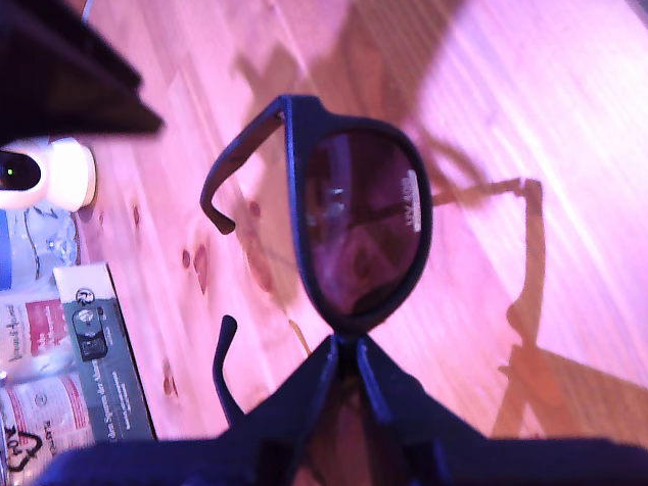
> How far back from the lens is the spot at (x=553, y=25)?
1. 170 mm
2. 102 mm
1.
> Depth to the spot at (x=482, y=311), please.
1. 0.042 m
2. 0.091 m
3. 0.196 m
3.
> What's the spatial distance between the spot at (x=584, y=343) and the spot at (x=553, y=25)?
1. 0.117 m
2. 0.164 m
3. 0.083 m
1.
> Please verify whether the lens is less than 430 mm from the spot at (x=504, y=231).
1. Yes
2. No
1.
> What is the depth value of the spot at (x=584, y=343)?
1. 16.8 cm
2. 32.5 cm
1.
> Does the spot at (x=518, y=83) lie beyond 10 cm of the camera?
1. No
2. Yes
2.
